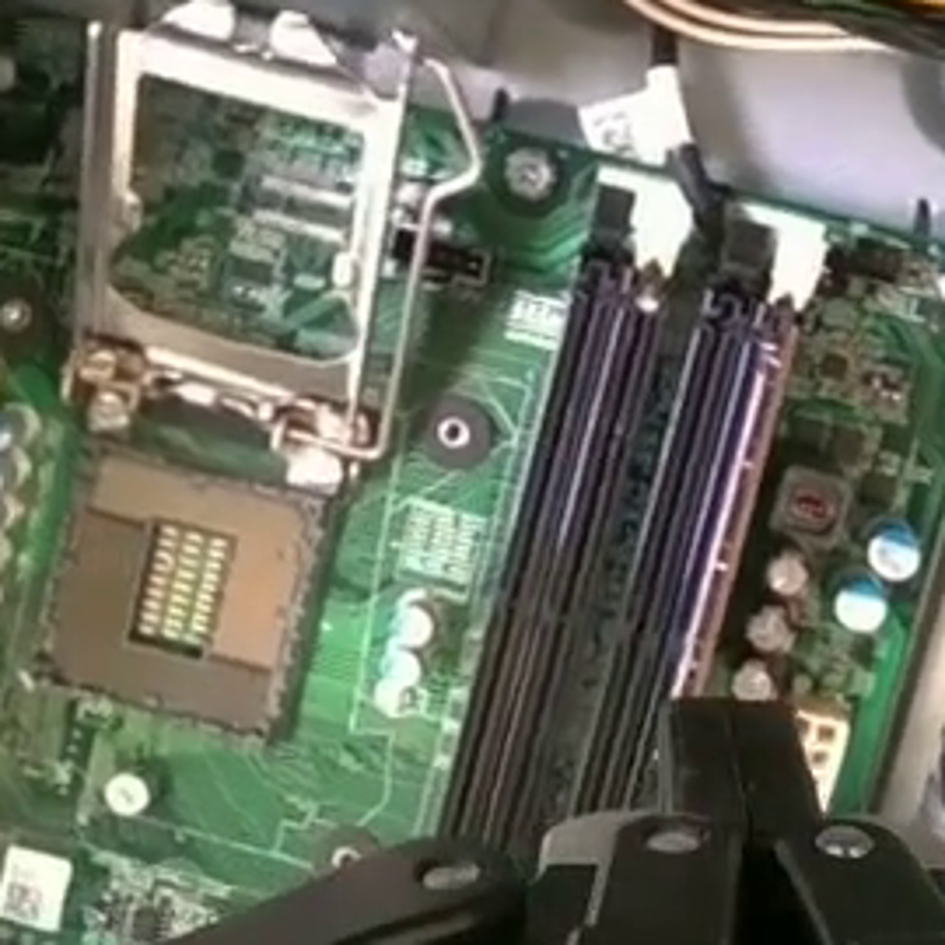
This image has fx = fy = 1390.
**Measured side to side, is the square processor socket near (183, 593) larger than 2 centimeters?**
Yep.

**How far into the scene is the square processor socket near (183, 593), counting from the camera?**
9.0 inches.

